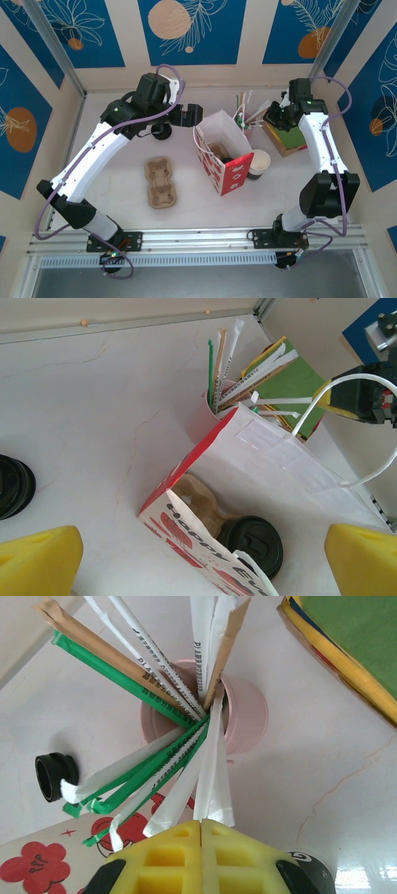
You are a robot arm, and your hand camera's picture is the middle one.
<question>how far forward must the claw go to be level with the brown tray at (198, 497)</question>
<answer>Roughly 277 millimeters.</answer>
